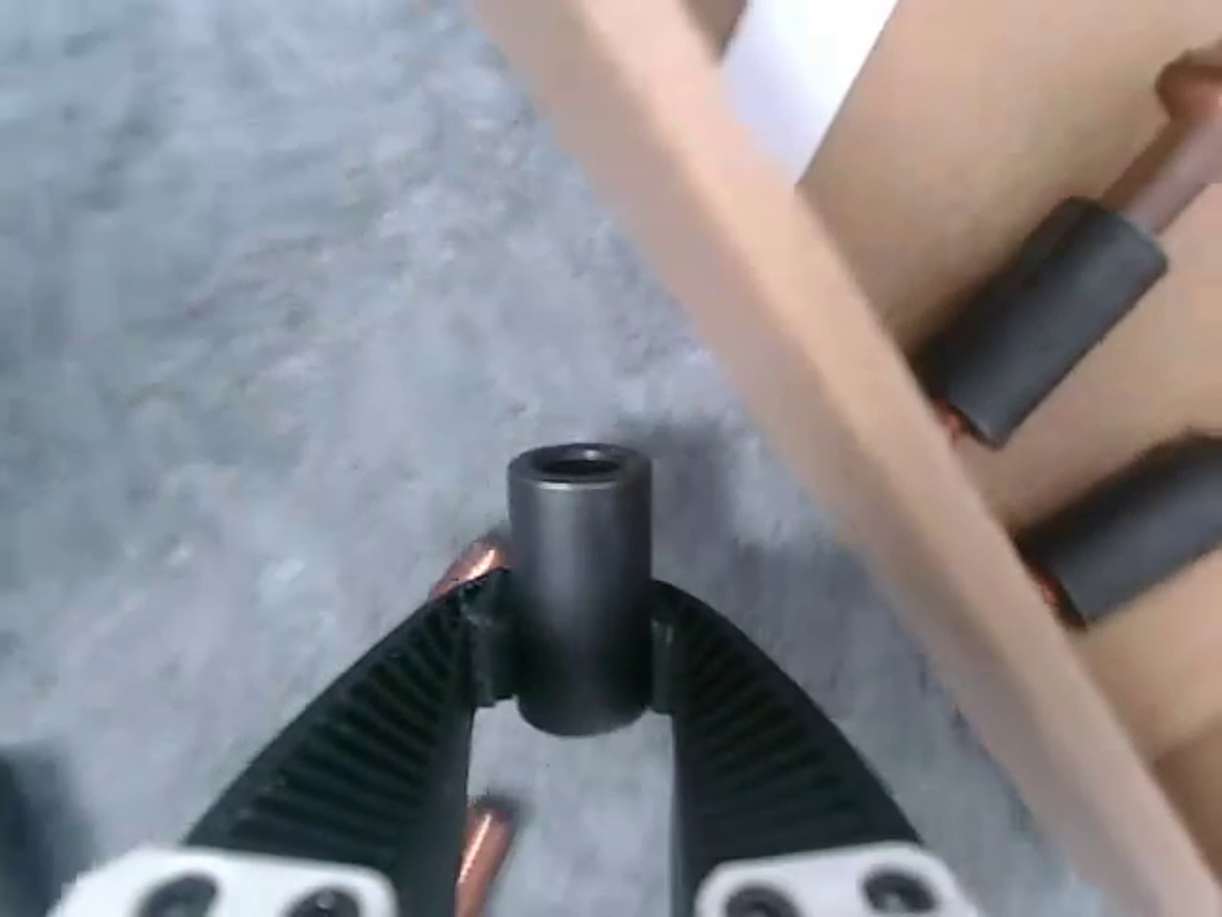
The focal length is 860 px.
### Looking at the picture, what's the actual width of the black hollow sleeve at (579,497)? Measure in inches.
approximately 0.7 in

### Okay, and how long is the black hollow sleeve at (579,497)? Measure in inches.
approximately 1.5 in

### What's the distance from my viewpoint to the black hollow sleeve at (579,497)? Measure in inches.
approximately 4.0 in

